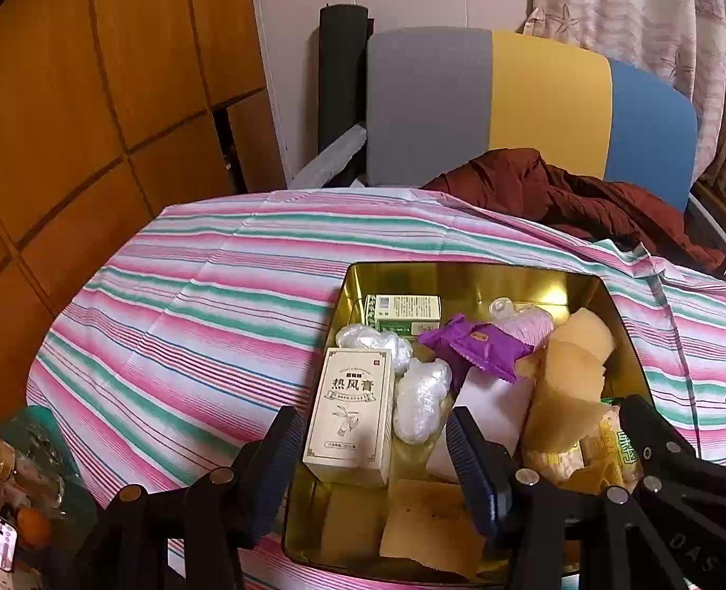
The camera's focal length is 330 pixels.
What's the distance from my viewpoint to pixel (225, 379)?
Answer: Roughly 11.8 inches.
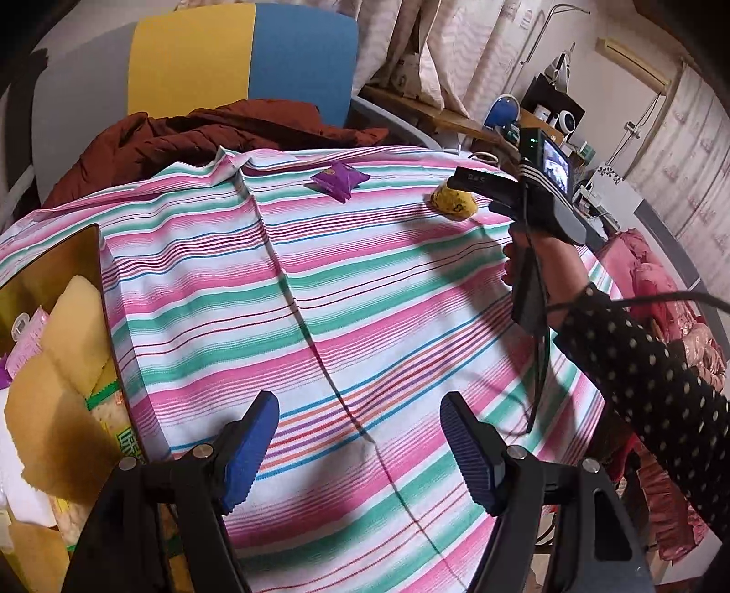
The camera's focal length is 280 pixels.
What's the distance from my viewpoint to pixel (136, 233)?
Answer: Roughly 8.3 inches.
